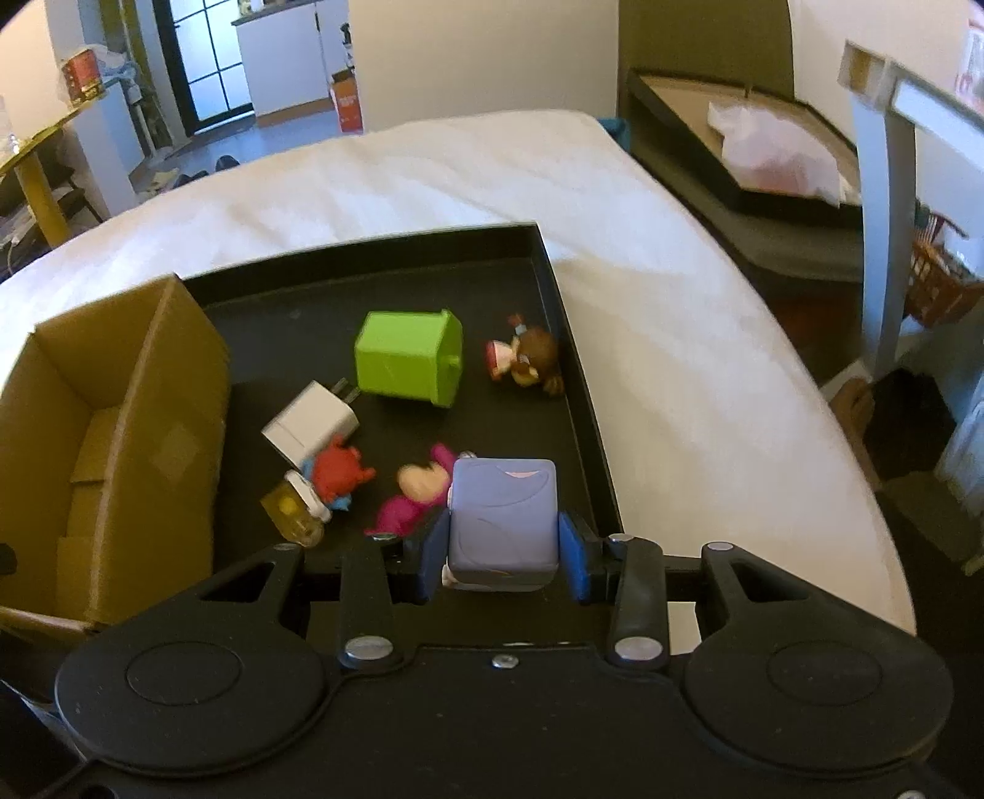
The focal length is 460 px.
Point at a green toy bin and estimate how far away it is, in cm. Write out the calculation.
Position in the image: (408, 356)
Edge pixels: (355, 358), (462, 358)
Size in pixels = 462 - 355 = 107 px
Real size: about 5.9 cm
Distance = focal length * real size / size in pixels = 460 * 5.9 / 107 = 25.4 cm
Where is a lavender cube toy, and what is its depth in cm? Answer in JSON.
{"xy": [503, 516], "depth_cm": 12.9}
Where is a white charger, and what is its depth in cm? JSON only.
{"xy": [310, 423], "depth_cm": 23.9}
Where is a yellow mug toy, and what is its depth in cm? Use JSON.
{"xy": [292, 510], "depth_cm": 20.7}
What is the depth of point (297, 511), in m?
0.207
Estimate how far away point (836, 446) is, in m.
0.243
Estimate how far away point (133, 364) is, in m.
0.237
